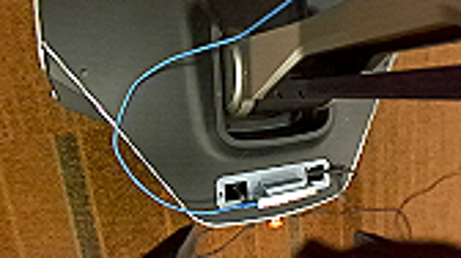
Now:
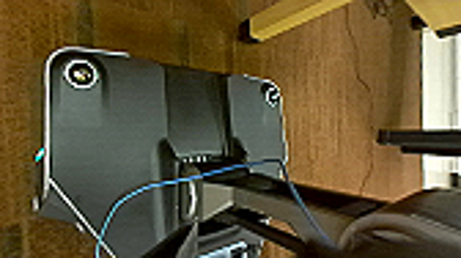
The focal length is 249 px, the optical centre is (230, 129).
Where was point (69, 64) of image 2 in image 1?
out of view
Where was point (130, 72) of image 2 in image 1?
out of view
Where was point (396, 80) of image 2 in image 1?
out of view
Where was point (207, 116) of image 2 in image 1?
out of view
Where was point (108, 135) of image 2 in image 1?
out of view
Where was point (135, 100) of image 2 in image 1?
out of view
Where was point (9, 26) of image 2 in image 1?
out of view
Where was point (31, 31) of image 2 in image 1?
out of view
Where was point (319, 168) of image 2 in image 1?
hidden
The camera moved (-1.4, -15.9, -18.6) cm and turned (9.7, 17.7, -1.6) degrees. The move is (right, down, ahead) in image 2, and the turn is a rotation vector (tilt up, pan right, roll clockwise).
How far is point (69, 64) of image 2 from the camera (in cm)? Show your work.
In image 1: out of view, so can't triangulate
Depth by eye ≈ 46.3 cm
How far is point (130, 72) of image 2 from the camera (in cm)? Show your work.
In image 1: out of view, so can't triangulate
Depth by eye ≈ 53.9 cm
